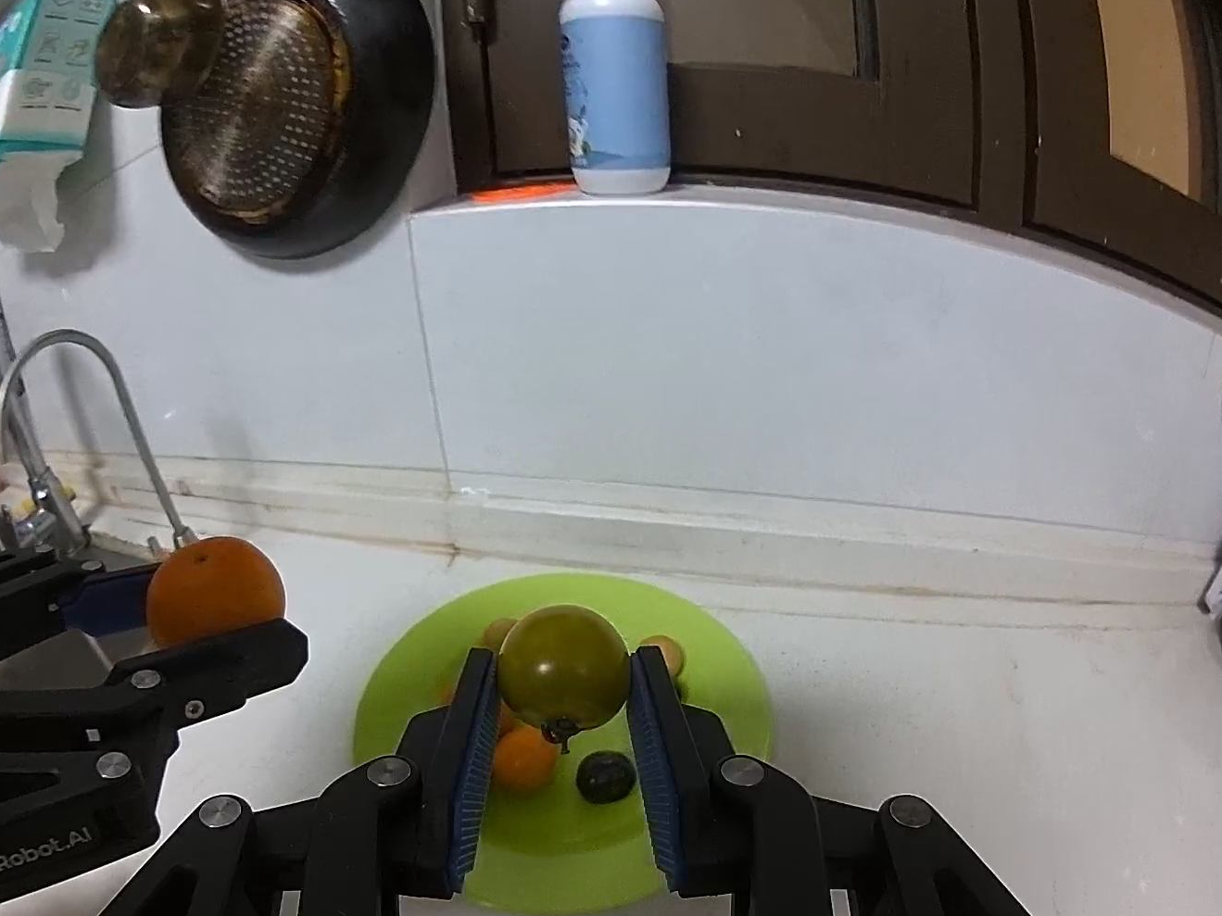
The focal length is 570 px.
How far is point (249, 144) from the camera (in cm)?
25.2
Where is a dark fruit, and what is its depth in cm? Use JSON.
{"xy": [608, 777], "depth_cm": 24.2}
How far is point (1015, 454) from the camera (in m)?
0.29
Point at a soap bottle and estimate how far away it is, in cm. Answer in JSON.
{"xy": [617, 66], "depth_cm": 23.7}
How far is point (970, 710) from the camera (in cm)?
26.7
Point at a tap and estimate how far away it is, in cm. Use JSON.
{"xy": [131, 412], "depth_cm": 33.0}
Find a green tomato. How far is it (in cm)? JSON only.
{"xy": [564, 665], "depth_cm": 10.5}
